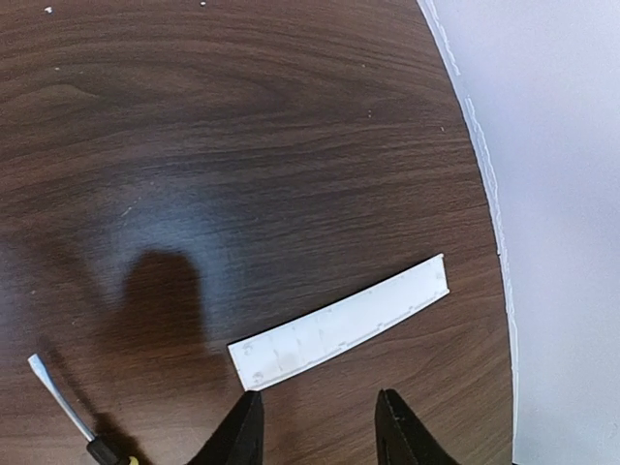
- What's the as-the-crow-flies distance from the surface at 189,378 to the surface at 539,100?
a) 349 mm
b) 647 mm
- a
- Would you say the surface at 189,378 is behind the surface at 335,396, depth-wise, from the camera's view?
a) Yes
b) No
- b
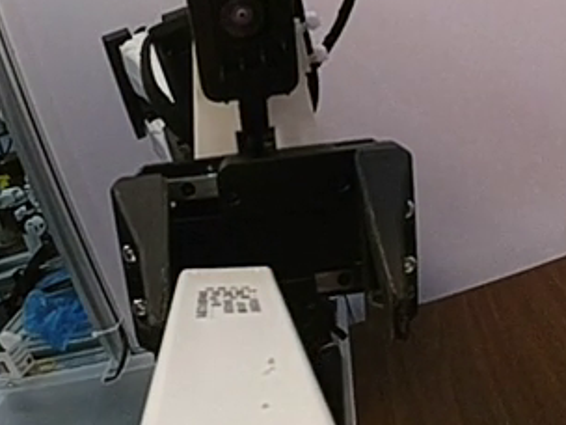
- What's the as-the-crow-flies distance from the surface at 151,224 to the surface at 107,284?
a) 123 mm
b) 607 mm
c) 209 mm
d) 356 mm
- b
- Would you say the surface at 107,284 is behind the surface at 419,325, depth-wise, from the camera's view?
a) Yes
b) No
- a
